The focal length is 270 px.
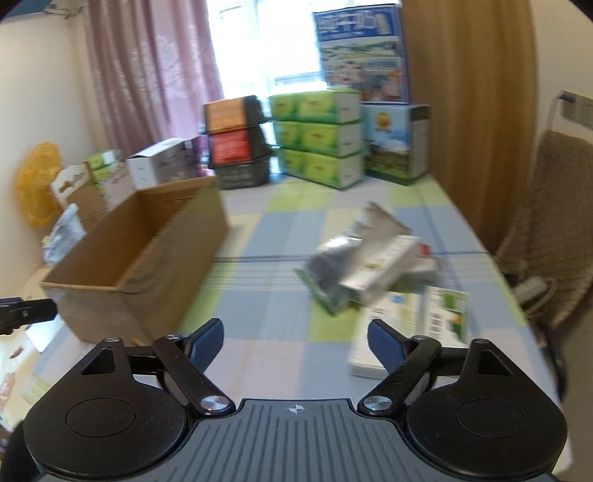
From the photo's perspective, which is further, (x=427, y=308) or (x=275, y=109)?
(x=275, y=109)

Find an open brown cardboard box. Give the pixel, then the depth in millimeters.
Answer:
(141, 237), 552 millimeters

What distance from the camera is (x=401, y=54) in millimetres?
497

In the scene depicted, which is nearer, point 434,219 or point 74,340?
point 74,340

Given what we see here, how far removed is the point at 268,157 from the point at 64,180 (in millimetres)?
1291

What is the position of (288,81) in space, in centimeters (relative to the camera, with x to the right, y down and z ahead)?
(-4.3, -115.9, 156.5)

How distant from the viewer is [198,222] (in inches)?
17.38

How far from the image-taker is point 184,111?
4.949 feet

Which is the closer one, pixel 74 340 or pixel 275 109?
pixel 74 340

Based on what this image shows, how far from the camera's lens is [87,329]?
32.2 centimetres

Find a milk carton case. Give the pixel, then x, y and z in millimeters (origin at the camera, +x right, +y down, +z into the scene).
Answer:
(392, 145), at (244, -278, 622)

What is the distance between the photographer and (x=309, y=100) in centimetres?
59.6

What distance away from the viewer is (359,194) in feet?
2.130

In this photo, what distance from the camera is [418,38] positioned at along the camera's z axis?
54.3 centimetres

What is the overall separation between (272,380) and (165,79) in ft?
5.895

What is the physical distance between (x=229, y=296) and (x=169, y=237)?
133mm

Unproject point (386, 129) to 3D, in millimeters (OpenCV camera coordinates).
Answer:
(228, -314, 611)

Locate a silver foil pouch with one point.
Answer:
[344,259]

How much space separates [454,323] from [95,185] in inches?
56.73

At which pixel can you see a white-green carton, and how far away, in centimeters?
(385, 267), 34.3 centimeters

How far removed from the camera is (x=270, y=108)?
28.05 inches
